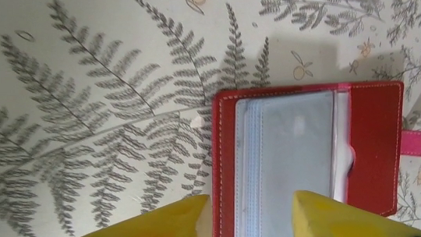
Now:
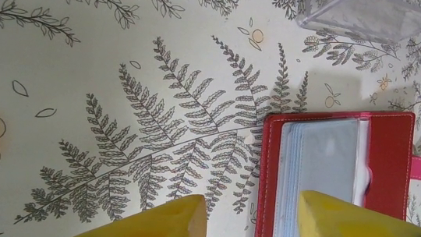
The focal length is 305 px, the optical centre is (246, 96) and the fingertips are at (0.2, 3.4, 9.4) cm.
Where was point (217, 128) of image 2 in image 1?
[152, 110]
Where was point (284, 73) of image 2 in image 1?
[236, 41]
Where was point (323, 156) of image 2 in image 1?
[291, 136]
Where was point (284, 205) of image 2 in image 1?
[246, 196]
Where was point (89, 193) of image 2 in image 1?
out of view
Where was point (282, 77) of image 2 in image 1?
[235, 46]
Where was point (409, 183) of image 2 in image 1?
[400, 160]
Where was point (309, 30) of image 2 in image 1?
out of view
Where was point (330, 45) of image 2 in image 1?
[296, 5]
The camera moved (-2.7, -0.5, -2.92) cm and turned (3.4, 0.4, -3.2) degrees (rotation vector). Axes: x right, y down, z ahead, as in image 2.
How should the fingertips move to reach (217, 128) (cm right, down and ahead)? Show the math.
Same point in image 1: (152, 110)
Lens distortion: small
With the camera's turn undone = (152, 110) rotated by (-3.4, -0.4, 3.2) degrees = (148, 123)
Shift in x = 148 - 217 = -69 px
Pixels from centre = 148 - 246 = -98 px
Depth = (focal length × move right - pixels from centre × move ahead) / shift = (305 × (-2.7) - (-98) × (-2.92)) / (-69) = (-823.5 - 286.16) / (-69) = -1109.66 / (-69) = 16.1 cm
Right of the camera = (x - centre x) × depth / focal length = (217 - 246) × 16.1 / 305 = -1.5 cm
Down from the camera = (y - centre y) × depth / focal length = (128 - 96) × 16.1 / 305 = 1.7 cm
Offset = (right, down, depth) - fingertips = (-1.5, 1.7, 16.1) - (0.2, 3.4, 9.4) = (-1.7, -1.7, 6.7) cm
If I closed now, would that point be between the fingertips? no
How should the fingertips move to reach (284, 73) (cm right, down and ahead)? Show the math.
Same point in image 1: (236, 41)
Lens distortion: small
With the camera's turn undone = (236, 41) rotated by (-3.4, -0.4, 3.2) degrees = (237, 59)
Shift in x = 237 - 284 = -47 px
Pixels from centre = 237 - 246 = -9 px
Depth = (focal length × move right - pixels from centre × move ahead) / shift = (305 × (-2.7) - (-9) × (-2.92)) / (-47) = (-823.5 - 26.28) / (-47) = -849.78 / (-47) = 18.1 cm
Right of the camera = (x - centre x) × depth / focal length = (284 - 246) × 18.1 / 305 = 2.3 cm
Down from the camera = (y - centre y) × depth / focal length = (73 - 96) × 18.1 / 305 = -1.4 cm
Offset = (right, down, depth) - fingertips = (2.3, -1.4, 18.1) - (0.2, 3.4, 9.4) = (2.1, -4.8, 8.7) cm
If I closed now, would that point be between the fingertips? no
